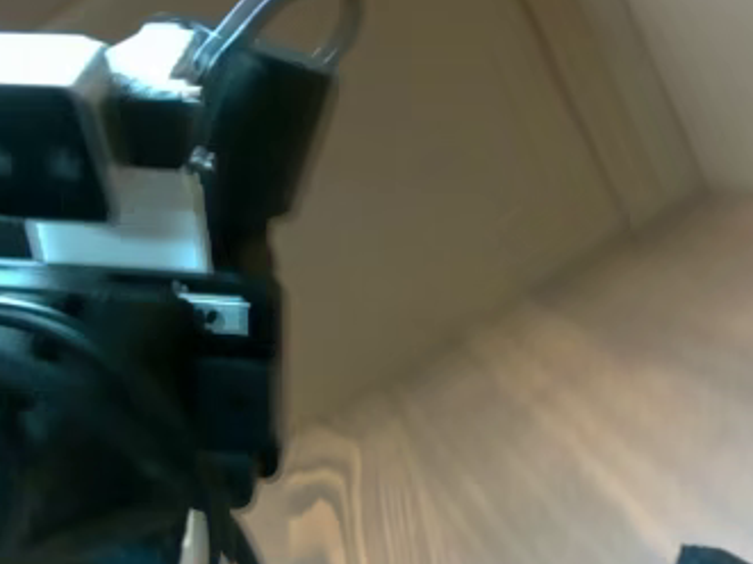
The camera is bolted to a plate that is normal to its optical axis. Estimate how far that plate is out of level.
76°

